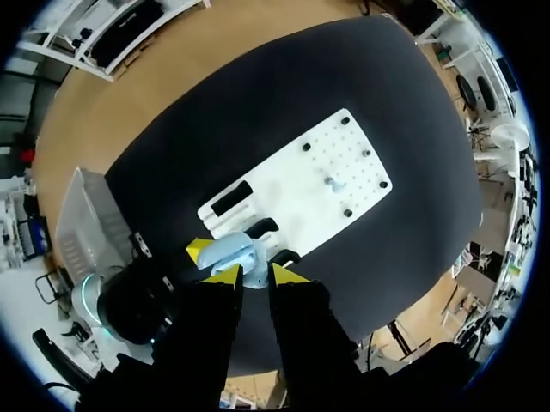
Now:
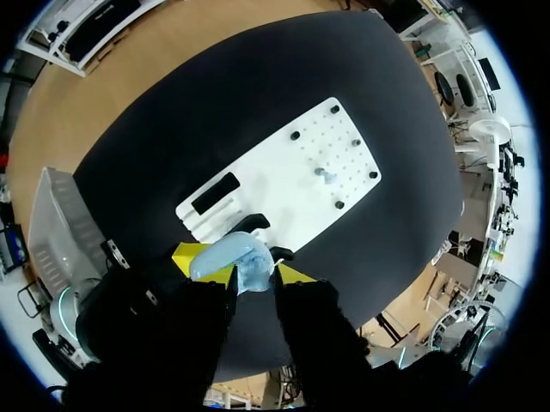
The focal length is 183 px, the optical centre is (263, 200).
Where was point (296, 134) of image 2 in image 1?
[307, 145]
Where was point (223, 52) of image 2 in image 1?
[240, 68]
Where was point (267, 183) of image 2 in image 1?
[279, 190]
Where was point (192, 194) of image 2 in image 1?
[212, 198]
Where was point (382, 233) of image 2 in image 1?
[392, 243]
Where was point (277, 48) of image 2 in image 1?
[290, 62]
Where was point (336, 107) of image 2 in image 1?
[346, 119]
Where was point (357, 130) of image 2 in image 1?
[367, 141]
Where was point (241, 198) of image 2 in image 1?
[256, 204]
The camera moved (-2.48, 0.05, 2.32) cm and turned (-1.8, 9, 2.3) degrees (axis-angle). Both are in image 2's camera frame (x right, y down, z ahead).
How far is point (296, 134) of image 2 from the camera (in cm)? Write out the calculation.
Same point in image 1: (307, 145)
Lens distortion: small
Without the rotation = (307, 145) rotated by (1.8, -9, -2.3) degrees = (275, 139)
Parallax in x = 275 - 296 = -21 px
Pixels from centre = 275 - 263 = 12 px
Depth = (focal length * move right - pixels from centre * move ahead) / parallax = (183 * (-2.48) - 12 * 2.32) / (-21) = (-453.84 - 27.84) / (-21) = -481.68 / (-21) = 22.9 cm
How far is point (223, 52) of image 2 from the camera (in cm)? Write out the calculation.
Same point in image 1: (240, 68)
Lens distortion: too large to triangulate
Depth by eye: about 21.6 cm
